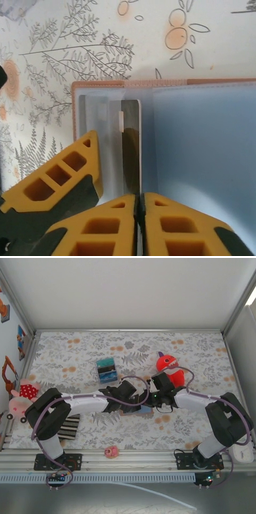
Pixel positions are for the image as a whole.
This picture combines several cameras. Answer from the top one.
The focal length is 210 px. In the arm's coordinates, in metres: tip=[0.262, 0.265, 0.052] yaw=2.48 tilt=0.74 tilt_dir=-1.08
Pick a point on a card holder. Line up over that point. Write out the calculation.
Card holder: pixel (213, 160)
Spot straight below the gripper: (173, 182)
Offset right in the image ~ 0.021 m
Offset up in the image ~ 0.016 m
Image right, in the arm's axes = (cos(yaw), sin(yaw)) = (cos(2.48), sin(2.48)) = (-0.789, 0.614)
Image up, in the arm's axes = (-sin(yaw), cos(yaw)) = (-0.614, -0.789)
Move = offset right * image right + offset up * image up = 0.021 * (-0.789, 0.614) + 0.016 * (-0.614, -0.789) = (-0.026, 0.000) m
Goal = tip + move = (0.262, 0.265) + (-0.026, 0.000) = (0.236, 0.265) m
Length of the move = sqrt((-0.026)**2 + 0.000**2) = 0.026 m
Lined up before the move (within 0.02 m)? 0.026 >= 0.02, so no
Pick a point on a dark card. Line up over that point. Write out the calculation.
Dark card: pixel (131, 144)
Spot straight below the gripper: (173, 182)
Offset right in the image ~ -0.013 m
Offset up in the image ~ 0.023 m
Image right, in the arm's axes = (cos(yaw), sin(yaw)) = (cos(2.48), sin(2.48)) = (-0.789, 0.614)
Image up, in the arm's axes = (-sin(yaw), cos(yaw)) = (-0.614, -0.789)
Move = offset right * image right + offset up * image up = -0.013 * (-0.789, 0.614) + 0.023 * (-0.614, -0.789) = (-0.004, -0.026) m
Goal = tip + move = (0.262, 0.265) + (-0.004, -0.026) = (0.258, 0.239) m
Length of the move = sqrt((-0.004)**2 + (-0.026)**2) = 0.026 m
Lined up before the move (within 0.02 m)? 0.026 >= 0.02, so no
